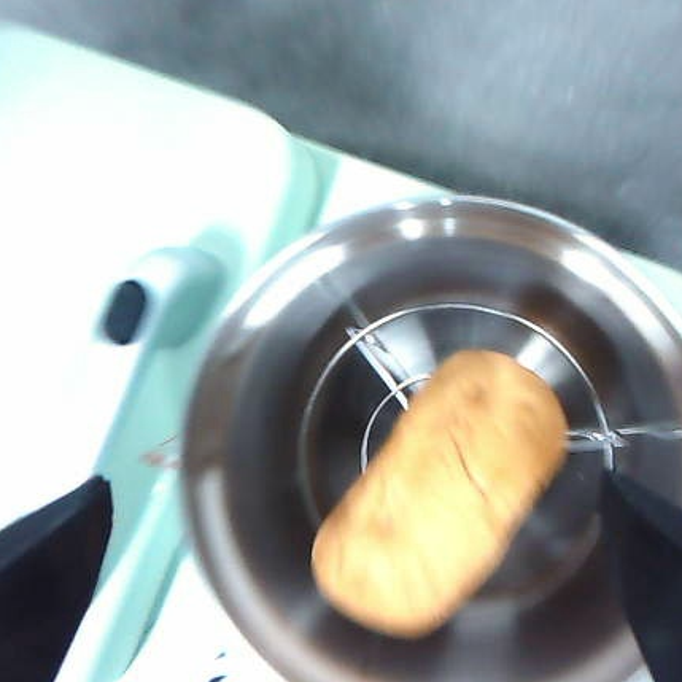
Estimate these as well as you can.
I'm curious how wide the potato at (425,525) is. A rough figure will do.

roughly 4 centimetres

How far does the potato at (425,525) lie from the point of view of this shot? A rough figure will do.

20 centimetres, roughly.

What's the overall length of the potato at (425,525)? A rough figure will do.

Around 9 centimetres long.

